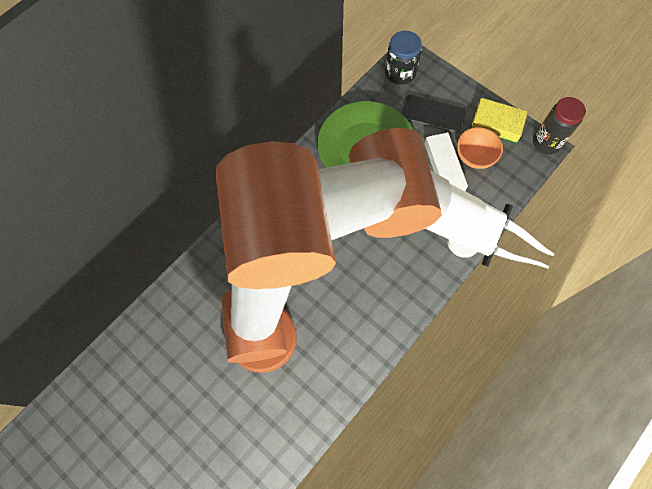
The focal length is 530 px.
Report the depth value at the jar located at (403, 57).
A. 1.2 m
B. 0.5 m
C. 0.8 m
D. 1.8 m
A
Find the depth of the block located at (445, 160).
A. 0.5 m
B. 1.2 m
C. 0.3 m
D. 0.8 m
B
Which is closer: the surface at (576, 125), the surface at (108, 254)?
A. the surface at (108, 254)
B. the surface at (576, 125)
B
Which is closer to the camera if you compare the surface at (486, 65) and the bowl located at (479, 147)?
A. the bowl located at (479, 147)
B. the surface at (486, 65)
A
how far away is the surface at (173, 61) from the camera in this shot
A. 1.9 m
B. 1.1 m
B
